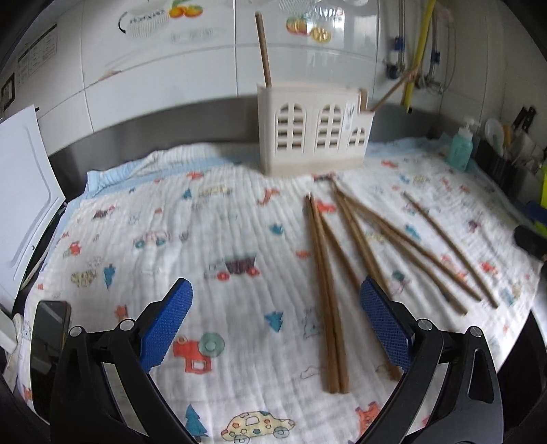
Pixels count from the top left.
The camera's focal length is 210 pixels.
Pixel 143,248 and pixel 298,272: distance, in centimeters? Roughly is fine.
18 centimeters
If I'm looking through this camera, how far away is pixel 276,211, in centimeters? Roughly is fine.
27 centimeters
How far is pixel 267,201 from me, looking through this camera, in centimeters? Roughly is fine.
28 centimeters
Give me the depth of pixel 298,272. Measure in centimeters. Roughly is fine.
20 centimeters
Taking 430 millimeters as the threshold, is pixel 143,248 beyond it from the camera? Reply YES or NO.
NO
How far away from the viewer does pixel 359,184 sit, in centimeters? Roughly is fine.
32 centimeters
